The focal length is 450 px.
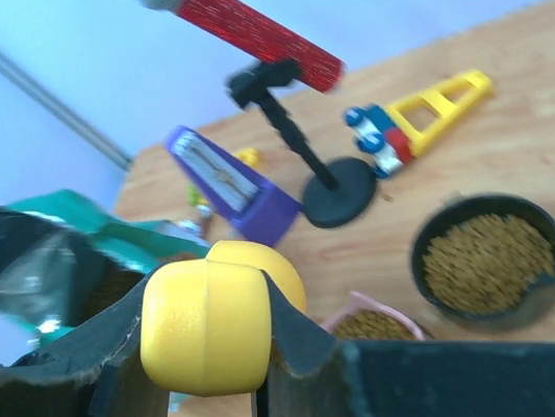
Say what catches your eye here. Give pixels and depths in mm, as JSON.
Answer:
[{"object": "scoop handle", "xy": [207, 327], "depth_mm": 82}]

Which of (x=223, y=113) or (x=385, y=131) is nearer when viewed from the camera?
(x=385, y=131)

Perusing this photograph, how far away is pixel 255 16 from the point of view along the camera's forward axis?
43.1 cm

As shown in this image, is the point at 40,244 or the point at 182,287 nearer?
the point at 182,287

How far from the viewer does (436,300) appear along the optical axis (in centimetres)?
41.4

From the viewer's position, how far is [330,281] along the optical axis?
555 millimetres

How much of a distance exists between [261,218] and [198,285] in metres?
0.528

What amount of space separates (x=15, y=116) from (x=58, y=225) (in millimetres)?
725

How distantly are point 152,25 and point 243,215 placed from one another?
38.6cm

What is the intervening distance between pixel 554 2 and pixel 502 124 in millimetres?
193

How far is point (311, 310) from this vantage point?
21.54 inches

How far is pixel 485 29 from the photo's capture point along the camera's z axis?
64.7 cm

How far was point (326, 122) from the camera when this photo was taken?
723 millimetres

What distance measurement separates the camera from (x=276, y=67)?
0.458 metres

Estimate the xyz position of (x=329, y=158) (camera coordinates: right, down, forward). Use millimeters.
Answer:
(75, -72, 674)

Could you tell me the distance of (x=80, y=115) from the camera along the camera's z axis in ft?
3.221

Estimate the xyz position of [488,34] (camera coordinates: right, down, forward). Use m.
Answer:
(0.283, -0.233, 0.639)

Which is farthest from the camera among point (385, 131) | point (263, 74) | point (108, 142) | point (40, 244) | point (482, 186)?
point (108, 142)
